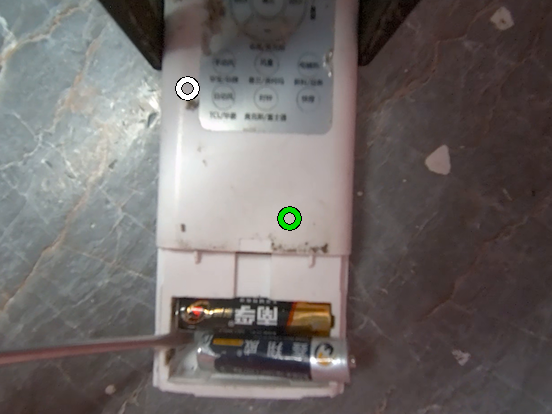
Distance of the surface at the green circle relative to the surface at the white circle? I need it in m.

Roughly 0.042 m

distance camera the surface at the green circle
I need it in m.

Roughly 0.080 m

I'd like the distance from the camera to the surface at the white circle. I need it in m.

Roughly 0.081 m

